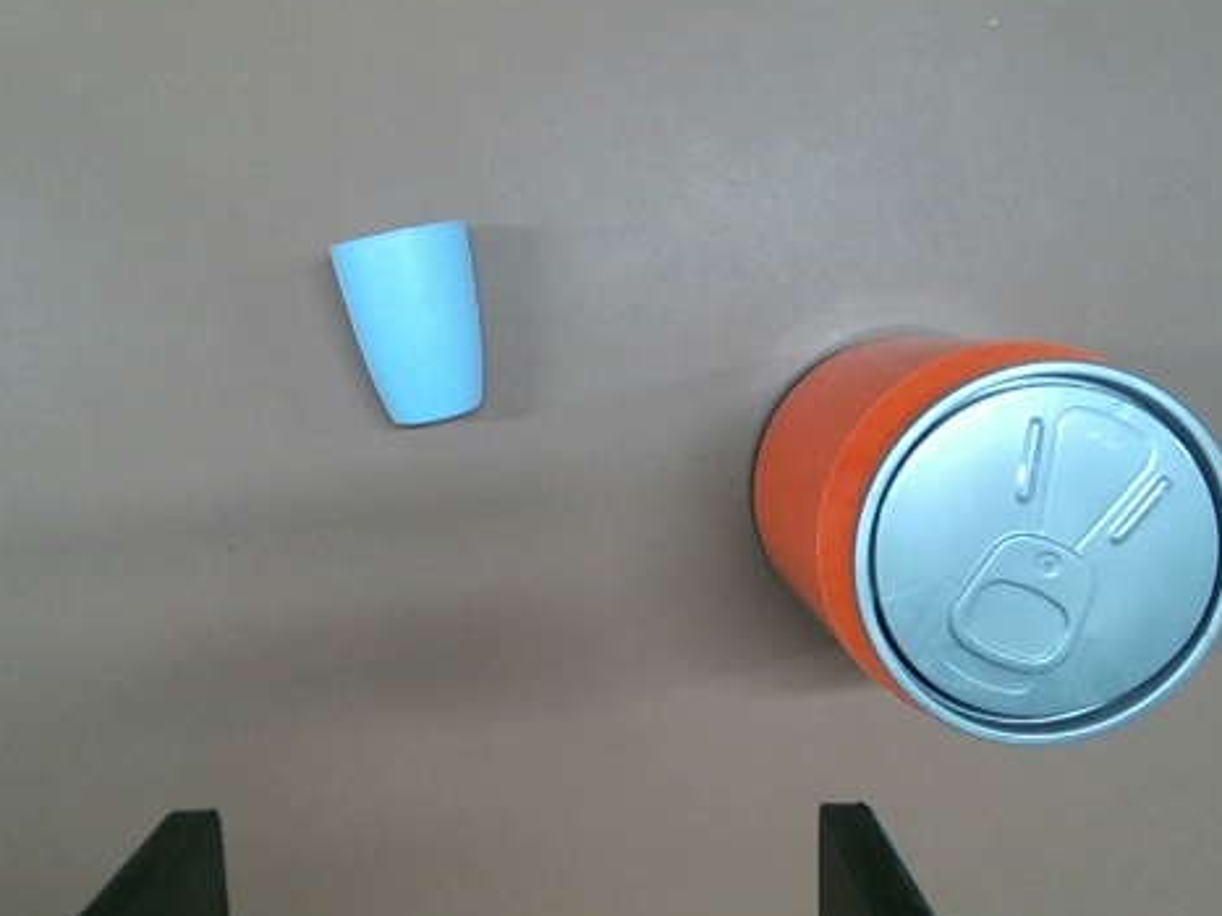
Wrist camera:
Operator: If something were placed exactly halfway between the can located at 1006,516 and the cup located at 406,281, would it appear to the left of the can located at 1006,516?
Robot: yes
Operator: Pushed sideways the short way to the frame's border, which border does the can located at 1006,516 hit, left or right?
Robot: right
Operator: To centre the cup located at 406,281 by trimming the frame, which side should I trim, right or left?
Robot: right
